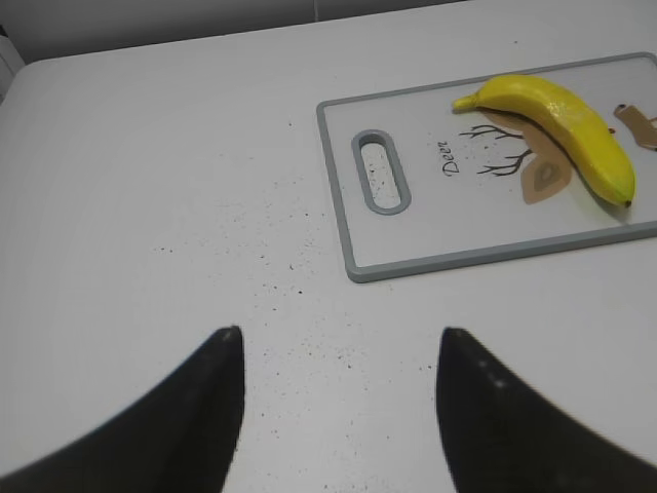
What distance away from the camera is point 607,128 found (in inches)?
16.39

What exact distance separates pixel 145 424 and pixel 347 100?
0.47 meters

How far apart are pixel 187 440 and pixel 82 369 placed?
0.33 metres

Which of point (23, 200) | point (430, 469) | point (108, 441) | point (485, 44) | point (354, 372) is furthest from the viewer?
point (485, 44)

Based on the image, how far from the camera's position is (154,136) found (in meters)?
0.52

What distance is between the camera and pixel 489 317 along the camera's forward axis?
0.36 metres

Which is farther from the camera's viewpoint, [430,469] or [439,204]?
[439,204]

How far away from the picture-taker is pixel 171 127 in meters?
0.53

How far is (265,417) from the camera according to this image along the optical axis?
32.9 centimetres

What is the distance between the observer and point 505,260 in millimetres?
386

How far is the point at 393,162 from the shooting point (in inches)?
17.81

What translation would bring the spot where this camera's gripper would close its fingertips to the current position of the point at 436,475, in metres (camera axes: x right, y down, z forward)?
(0.059, 0.110, 0.179)

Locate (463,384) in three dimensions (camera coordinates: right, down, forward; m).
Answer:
(0.026, 0.030, 0.098)

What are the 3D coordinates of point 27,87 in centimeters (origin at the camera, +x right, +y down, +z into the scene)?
(-35.6, -16.8, 59.4)

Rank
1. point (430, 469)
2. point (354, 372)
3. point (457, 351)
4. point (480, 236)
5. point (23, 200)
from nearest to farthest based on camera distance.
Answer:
point (457, 351)
point (430, 469)
point (354, 372)
point (480, 236)
point (23, 200)

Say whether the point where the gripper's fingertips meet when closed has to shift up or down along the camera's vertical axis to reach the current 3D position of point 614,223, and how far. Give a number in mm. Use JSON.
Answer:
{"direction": "up", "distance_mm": 39}

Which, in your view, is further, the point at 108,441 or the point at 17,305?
the point at 17,305

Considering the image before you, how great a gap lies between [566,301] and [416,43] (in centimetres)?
35.0

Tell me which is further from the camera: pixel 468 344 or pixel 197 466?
pixel 468 344

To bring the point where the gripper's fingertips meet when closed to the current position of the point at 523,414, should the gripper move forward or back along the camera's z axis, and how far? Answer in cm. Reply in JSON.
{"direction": "back", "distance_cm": 3.9}

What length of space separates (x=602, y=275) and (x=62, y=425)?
389mm

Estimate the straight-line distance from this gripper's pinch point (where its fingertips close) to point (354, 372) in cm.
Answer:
23.1

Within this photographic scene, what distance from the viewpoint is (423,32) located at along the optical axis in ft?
1.94

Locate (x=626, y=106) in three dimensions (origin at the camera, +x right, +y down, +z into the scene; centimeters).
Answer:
(27.4, -11.7, 47.2)

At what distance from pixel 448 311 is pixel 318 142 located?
21.5 cm

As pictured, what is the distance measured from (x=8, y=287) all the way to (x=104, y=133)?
0.621ft

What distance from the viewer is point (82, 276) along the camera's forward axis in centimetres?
41.3
